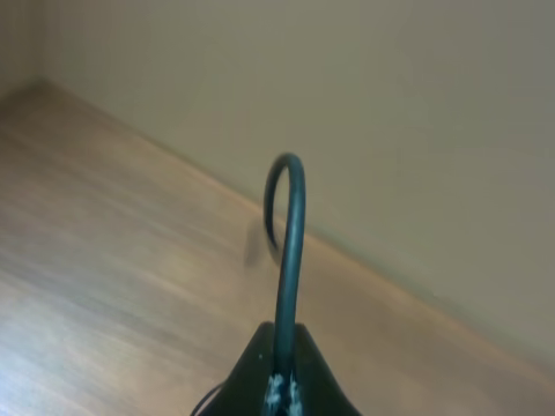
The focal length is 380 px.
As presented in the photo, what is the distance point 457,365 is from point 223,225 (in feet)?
1.333

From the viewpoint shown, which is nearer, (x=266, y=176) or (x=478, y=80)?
(x=478, y=80)

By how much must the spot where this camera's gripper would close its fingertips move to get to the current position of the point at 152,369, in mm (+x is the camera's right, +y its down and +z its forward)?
(-135, 139, 307)

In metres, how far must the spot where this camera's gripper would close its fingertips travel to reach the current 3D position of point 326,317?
0.446

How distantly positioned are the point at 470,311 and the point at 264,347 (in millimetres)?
627

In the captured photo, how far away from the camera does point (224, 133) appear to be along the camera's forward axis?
537 millimetres

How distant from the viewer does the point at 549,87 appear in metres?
0.363

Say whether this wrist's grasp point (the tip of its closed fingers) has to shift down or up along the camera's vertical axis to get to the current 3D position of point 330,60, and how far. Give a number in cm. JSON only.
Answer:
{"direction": "up", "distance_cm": 20.0}

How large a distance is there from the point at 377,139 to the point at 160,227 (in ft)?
1.006

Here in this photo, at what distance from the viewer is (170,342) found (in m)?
0.425

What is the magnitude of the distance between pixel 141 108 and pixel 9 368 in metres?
0.365

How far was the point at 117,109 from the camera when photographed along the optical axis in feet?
1.885

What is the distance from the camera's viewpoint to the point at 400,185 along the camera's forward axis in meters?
0.497

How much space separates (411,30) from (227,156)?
0.988 ft

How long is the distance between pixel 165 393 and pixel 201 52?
0.395 metres

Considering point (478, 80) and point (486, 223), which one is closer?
point (478, 80)

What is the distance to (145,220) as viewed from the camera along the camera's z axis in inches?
19.94

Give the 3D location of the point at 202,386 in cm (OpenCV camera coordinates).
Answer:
(-8.1, 19.5, 40.9)

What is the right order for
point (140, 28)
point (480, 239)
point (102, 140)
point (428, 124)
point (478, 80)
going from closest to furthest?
1. point (478, 80)
2. point (428, 124)
3. point (140, 28)
4. point (480, 239)
5. point (102, 140)

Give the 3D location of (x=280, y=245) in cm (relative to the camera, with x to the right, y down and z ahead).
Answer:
(0.5, 5.6, 56.3)

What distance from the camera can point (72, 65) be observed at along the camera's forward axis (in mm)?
548

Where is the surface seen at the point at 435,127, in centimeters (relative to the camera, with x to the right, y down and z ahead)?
(18.3, -9.3, 43.0)

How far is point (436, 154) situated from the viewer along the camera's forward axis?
45.1cm

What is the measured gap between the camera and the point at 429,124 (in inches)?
16.95

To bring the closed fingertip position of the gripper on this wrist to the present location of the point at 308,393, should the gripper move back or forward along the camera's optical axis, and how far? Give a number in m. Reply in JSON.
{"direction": "back", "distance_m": 0.035}

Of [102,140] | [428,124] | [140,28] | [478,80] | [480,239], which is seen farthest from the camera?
[102,140]
